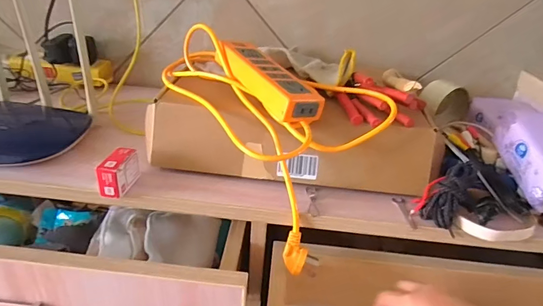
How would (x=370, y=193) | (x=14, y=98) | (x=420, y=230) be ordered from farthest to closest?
(x=14, y=98), (x=370, y=193), (x=420, y=230)

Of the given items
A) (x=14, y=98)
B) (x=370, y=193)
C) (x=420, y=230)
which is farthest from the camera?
(x=14, y=98)

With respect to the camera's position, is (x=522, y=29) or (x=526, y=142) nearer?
(x=526, y=142)

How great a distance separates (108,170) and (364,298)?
0.366m

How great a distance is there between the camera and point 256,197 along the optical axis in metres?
0.465

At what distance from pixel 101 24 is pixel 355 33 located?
1.542 ft

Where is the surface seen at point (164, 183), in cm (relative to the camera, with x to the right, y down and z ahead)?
(-13.4, 3.8, 45.9)

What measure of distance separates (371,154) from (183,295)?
0.277 metres

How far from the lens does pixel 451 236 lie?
1.367ft

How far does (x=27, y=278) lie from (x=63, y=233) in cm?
9.8

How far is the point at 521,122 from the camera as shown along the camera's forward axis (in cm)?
46.2

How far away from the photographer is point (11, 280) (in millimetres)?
382

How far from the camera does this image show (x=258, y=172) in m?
0.471

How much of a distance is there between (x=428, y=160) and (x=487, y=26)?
35.4cm

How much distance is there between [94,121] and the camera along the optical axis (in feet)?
1.867

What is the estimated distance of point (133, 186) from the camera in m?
0.450

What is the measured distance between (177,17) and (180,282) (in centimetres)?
49.8

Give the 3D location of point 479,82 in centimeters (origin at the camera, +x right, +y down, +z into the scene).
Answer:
(39.1, -13.3, 69.3)

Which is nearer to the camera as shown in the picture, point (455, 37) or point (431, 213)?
point (431, 213)

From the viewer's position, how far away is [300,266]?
1.367 ft

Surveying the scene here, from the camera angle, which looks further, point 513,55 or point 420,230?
point 513,55

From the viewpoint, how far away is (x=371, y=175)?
0.468 m

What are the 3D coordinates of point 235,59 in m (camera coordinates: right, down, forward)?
(-0.048, -0.123, 0.484)
